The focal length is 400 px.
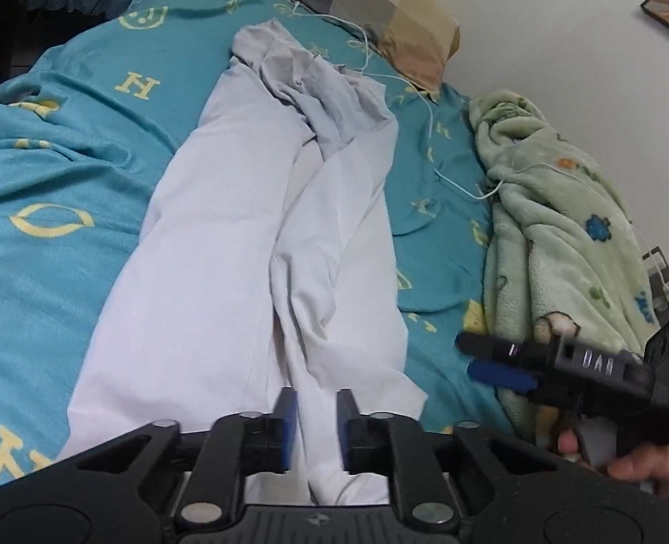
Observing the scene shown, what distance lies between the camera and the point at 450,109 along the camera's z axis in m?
0.972

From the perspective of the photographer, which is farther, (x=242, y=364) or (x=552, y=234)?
(x=552, y=234)

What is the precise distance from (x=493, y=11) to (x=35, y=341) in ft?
5.272

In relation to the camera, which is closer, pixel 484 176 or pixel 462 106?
pixel 484 176

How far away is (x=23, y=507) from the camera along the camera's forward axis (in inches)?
1.75

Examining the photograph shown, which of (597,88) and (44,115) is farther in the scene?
(597,88)

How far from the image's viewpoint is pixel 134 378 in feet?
0.680

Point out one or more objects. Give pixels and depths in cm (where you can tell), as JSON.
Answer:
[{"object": "fleece blanket", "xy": [553, 210]}, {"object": "bedspread", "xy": [24, 273], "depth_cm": 20.9}, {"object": "long cotton trousers", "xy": [230, 230], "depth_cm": 30.3}, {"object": "white trousers", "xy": [230, 262], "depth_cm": 28.7}]

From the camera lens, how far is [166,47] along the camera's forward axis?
442mm

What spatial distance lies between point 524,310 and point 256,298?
367 millimetres

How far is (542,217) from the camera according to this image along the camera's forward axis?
1.842ft

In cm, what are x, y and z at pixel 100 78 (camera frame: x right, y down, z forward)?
(-25.6, -22.3, 34.9)

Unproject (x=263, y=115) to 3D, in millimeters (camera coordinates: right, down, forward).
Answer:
(-77, -177, 417)

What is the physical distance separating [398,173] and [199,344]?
42.8cm

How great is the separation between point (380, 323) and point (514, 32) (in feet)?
4.855

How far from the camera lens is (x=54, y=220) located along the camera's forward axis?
0.241m

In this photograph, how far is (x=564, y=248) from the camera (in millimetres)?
492

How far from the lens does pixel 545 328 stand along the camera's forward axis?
16.82 inches
